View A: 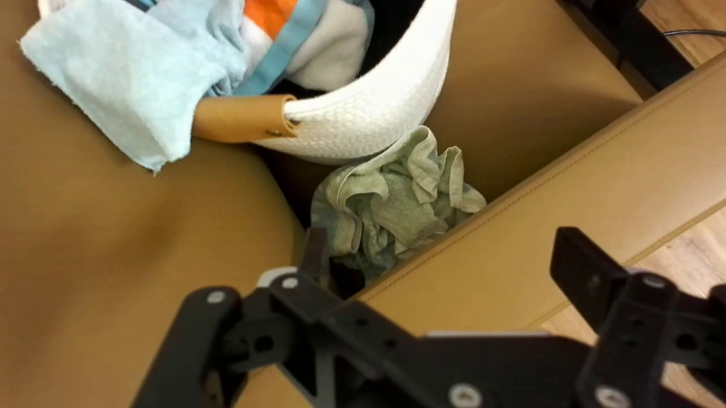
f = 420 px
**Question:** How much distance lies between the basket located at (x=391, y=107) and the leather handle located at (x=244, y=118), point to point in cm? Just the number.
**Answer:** 12

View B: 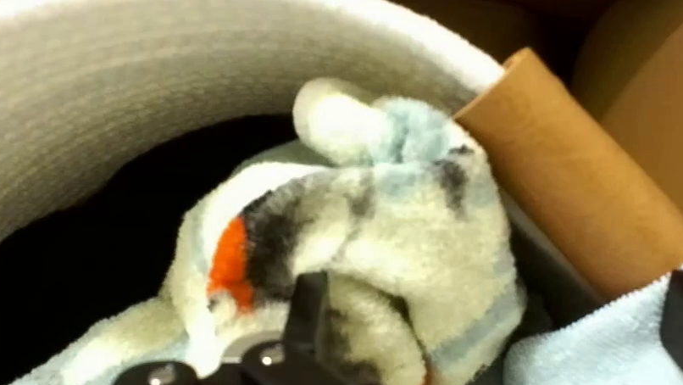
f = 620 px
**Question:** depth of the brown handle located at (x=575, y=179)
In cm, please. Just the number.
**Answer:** 15

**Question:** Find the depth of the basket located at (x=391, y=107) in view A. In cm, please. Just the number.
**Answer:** 34

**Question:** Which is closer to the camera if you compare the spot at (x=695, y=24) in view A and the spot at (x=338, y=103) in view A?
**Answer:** spot at (x=338, y=103) in view A

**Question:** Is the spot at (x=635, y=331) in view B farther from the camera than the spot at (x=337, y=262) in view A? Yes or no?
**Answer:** no

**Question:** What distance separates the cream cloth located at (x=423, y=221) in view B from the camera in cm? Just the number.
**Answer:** 15

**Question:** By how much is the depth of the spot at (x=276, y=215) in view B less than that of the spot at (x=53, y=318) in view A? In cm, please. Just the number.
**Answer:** 12

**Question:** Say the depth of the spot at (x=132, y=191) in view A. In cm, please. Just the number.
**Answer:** 36

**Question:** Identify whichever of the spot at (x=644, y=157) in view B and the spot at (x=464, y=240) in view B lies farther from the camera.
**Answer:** spot at (x=644, y=157) in view B

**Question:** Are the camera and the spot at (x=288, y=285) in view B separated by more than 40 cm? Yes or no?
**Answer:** no

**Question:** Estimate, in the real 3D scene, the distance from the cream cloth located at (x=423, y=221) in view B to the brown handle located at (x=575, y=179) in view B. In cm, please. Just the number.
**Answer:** 4

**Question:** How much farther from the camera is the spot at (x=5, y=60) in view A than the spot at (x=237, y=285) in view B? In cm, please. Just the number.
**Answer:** 17

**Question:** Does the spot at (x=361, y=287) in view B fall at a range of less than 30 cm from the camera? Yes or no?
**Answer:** yes

